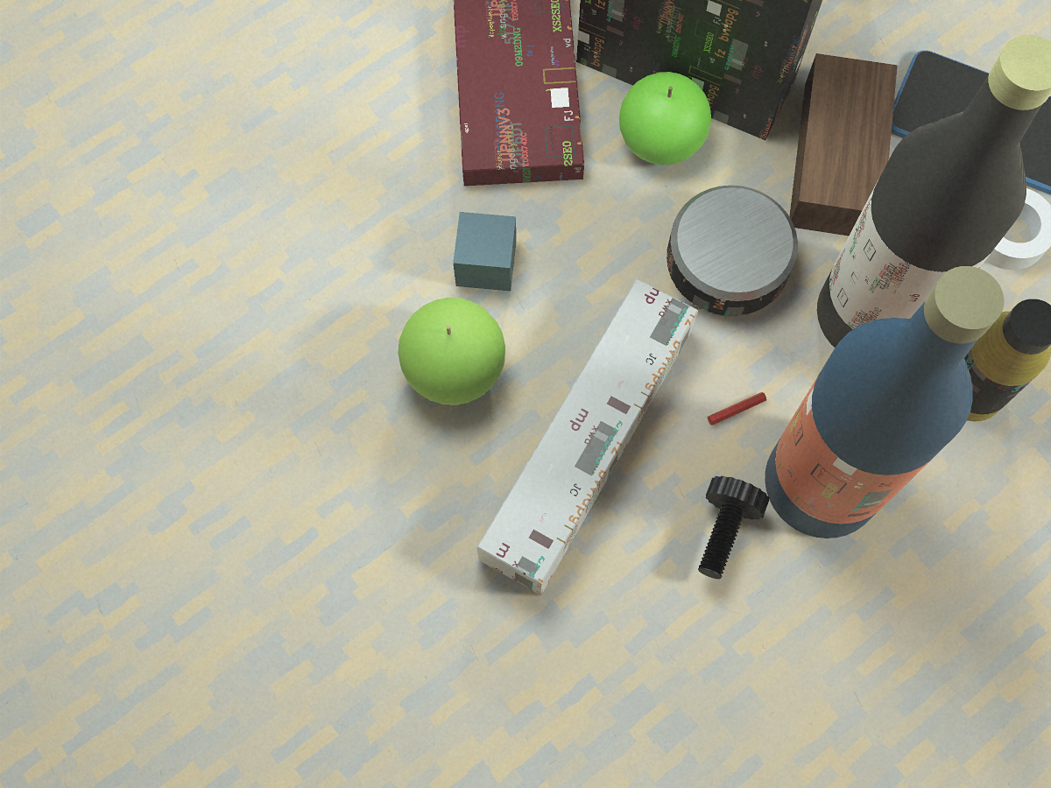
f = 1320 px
camera range to the point at (620, 618): 830 mm
the bottle located at (1009, 356) range from camera: 784 mm
camera depth of the can located at (731, 250): 875 mm
